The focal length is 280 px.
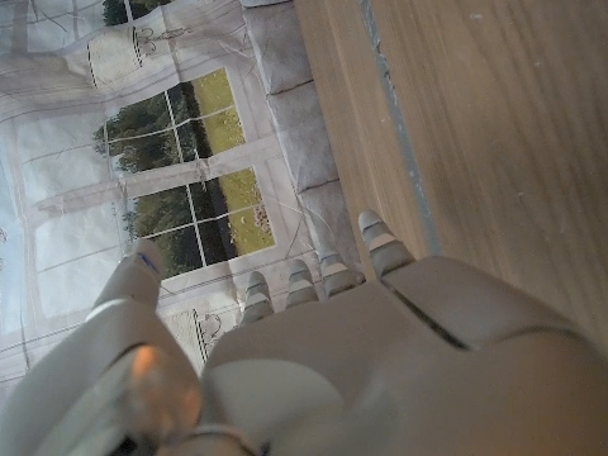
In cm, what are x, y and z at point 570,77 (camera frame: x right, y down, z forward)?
(9.7, -5.1, 12.3)

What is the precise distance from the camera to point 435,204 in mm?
235

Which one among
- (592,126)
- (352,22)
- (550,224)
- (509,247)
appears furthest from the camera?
(352,22)

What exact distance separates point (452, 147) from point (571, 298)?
0.097 meters

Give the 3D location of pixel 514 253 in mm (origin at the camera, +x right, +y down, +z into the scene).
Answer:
(110, 13, 170)

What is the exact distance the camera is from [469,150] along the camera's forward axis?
185 millimetres

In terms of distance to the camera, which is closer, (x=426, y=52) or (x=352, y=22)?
(x=426, y=52)

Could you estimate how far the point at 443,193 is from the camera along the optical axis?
221mm

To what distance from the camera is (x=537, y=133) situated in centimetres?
14.1

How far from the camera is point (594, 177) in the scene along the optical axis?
123mm

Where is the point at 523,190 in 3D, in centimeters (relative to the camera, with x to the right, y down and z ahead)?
(10.3, -1.6, 15.4)

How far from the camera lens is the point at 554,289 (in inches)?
5.95

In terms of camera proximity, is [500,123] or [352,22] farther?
[352,22]

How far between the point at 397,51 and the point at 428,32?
4.3 cm

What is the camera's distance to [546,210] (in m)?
0.145

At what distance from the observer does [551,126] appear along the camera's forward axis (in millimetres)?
134

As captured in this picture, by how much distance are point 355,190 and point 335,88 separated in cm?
14.0

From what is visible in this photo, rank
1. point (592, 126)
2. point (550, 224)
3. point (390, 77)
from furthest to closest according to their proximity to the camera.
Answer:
point (390, 77), point (550, 224), point (592, 126)

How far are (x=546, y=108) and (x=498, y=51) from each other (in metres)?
0.036

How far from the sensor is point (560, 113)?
12.9 centimetres

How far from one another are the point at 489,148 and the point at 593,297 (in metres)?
0.076

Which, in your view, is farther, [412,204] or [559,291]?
[412,204]

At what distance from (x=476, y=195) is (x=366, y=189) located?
0.669ft
